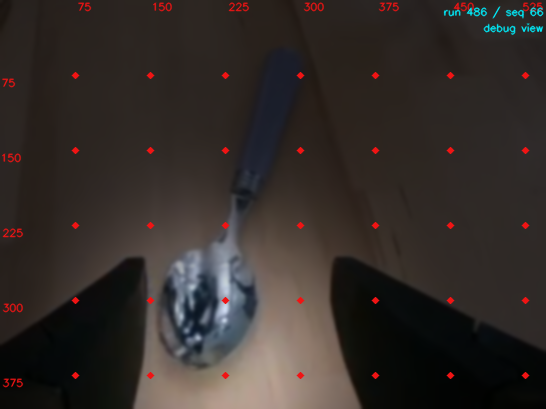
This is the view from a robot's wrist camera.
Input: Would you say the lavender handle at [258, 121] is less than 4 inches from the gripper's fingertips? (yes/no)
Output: no
